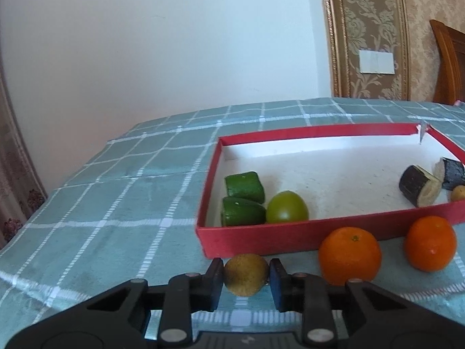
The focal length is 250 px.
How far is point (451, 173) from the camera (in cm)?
20.5
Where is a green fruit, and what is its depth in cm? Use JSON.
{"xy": [286, 206], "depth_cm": 19.0}
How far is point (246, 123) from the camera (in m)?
0.49
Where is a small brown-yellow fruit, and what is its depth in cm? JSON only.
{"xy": [245, 271], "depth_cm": 13.8}
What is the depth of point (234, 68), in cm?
77.3
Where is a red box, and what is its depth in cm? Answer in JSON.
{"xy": [266, 239], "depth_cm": 17.8}
